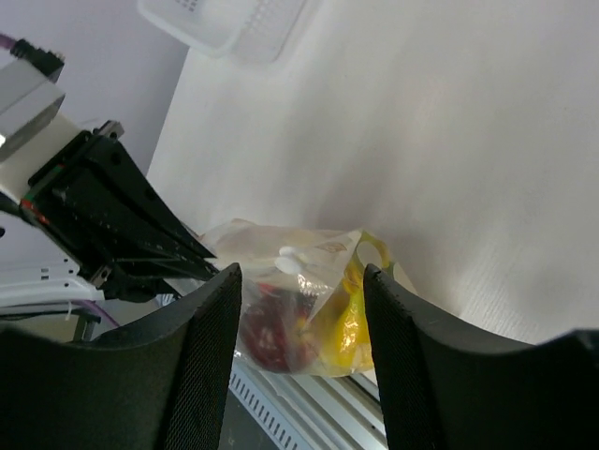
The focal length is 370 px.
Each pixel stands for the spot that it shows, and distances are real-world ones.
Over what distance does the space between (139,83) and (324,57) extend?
49.2 cm

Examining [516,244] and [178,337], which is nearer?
[178,337]

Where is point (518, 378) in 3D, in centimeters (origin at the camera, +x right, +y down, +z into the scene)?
(2.5, 1.8, 4.2)

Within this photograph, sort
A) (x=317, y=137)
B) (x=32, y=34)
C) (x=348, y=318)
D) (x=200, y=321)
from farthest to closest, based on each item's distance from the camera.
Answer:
(x=32, y=34) > (x=317, y=137) > (x=348, y=318) > (x=200, y=321)

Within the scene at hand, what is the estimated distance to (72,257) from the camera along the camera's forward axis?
0.258 meters

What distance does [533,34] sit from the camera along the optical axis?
1.014 feet

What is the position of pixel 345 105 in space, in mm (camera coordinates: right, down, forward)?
(49, -141, 425)

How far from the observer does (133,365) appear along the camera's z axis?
5.2 cm

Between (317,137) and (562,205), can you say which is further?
(317,137)

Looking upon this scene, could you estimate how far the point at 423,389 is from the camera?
67 mm

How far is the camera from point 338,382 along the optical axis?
0.409m

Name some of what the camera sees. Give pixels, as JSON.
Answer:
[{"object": "bag", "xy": [310, 299]}]

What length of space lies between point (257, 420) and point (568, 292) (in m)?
0.394

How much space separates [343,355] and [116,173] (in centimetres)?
21.0

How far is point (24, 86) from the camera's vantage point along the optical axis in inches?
8.22

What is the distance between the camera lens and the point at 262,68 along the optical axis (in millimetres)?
518

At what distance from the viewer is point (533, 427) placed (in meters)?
0.040

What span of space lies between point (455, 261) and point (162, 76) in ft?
2.306
